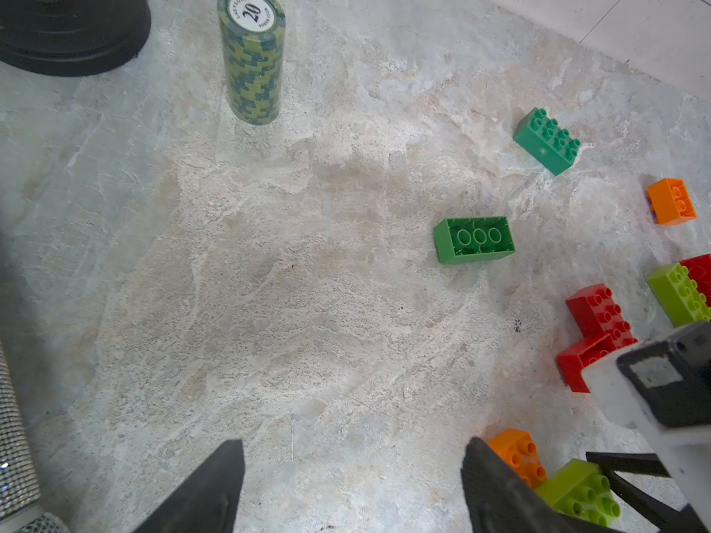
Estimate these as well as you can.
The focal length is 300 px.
Question: Between point (606, 361) and point (460, 192), which is at greater depth?
Answer: point (460, 192)

Question: Which is the closer of the two, point (554, 339) or point (638, 253)?
Answer: point (554, 339)

Question: I need to know: is point (265, 503) over 27 centimeters from the camera? Yes or no?
Answer: No.

Question: Is point (186, 367) more than 25 centimeters from where the picture was taken? Yes or no?
Answer: No.

Question: What's the camera depth reading for point (49, 425) in centimetres? Digits only.
Answer: 15.2

Question: how far point (265, 503) from point (554, 339)
In centimetres, please. Digits only.
Answer: 26.1

